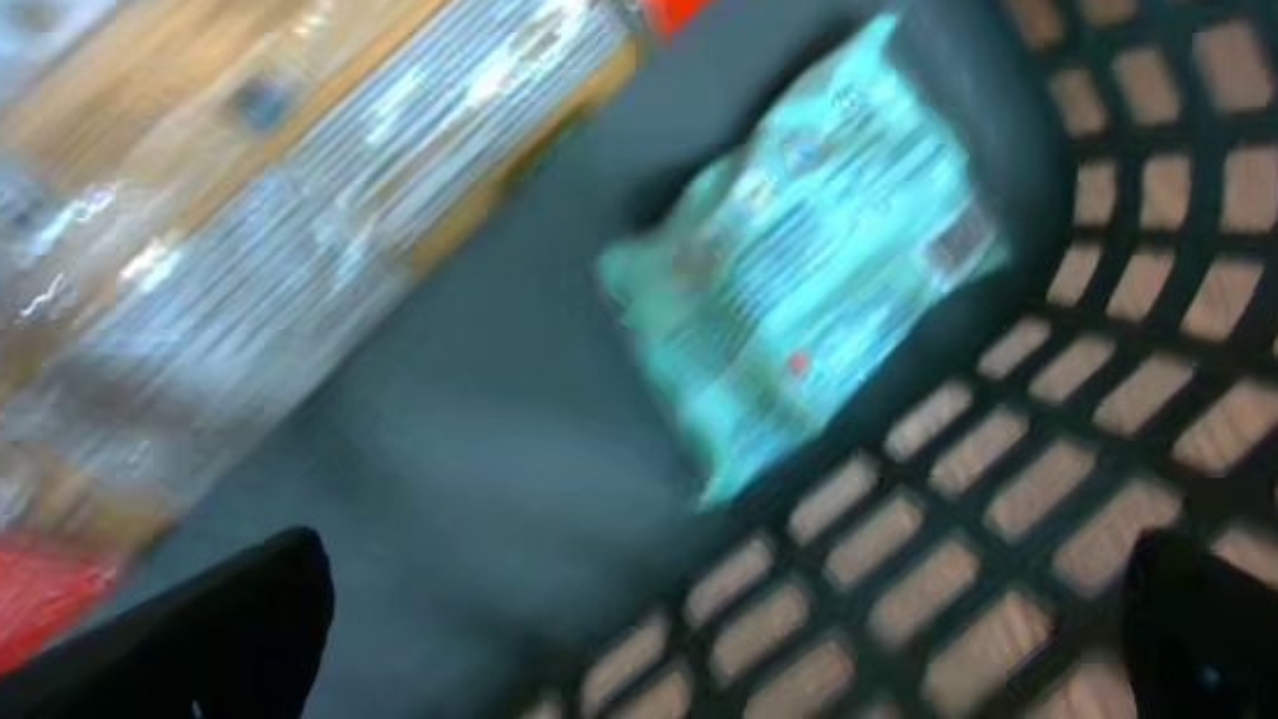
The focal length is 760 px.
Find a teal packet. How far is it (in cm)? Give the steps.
Position in the image: (805, 253)
Endpoints: (656, 392), (949, 128)
Span in pixels = sqrt((949 - 656)**2 + (392 - 128)**2) = 394 px
Actual span ~ 11.4 cm
Depth = focal length * actual span / span in pixels = 760 * 11.4 / 394 = 22.0 cm
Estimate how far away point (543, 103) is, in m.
0.180
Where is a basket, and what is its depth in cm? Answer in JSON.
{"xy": [1267, 233], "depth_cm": 17.7}
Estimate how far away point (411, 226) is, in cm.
17.7
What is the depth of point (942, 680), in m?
0.157
